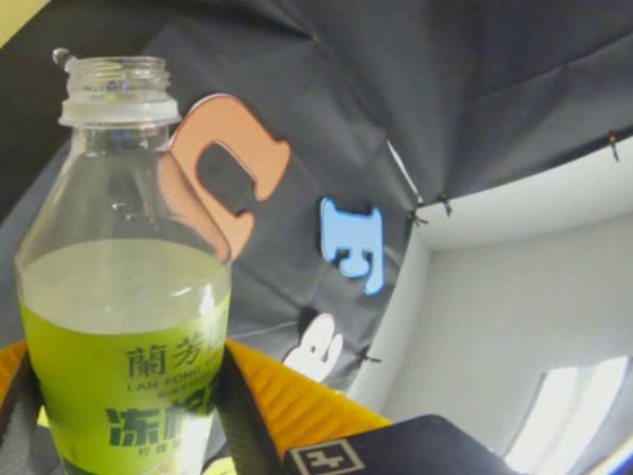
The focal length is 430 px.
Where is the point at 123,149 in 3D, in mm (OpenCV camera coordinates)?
(-47, -24, 94)

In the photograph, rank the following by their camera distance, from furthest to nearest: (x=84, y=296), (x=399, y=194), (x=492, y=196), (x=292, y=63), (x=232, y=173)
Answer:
(x=492, y=196) > (x=399, y=194) > (x=292, y=63) > (x=232, y=173) > (x=84, y=296)

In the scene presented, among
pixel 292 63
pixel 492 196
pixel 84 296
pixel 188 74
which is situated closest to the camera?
pixel 84 296

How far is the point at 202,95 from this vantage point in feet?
2.640

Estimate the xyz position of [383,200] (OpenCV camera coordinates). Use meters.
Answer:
(0.238, -0.132, 1.465)

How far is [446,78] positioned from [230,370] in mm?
1234

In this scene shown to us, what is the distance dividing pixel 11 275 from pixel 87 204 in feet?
1.943

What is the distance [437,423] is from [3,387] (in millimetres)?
115

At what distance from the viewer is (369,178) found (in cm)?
137.2

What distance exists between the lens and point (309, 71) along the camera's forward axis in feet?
3.585

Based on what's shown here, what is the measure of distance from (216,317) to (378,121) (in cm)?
135.3

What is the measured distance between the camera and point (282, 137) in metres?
1.012

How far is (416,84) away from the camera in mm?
1148

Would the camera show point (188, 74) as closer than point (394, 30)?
Yes

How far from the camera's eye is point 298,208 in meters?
1.084

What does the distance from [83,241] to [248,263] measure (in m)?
0.870

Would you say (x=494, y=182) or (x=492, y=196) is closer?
(x=494, y=182)

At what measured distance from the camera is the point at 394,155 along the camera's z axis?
59.50 inches

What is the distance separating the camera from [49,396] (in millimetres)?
102

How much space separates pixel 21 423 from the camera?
8.5 cm

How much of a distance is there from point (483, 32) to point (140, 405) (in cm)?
140.2

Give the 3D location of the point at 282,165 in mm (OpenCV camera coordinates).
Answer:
(-82, -199, 1020)

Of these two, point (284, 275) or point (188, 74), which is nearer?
point (188, 74)
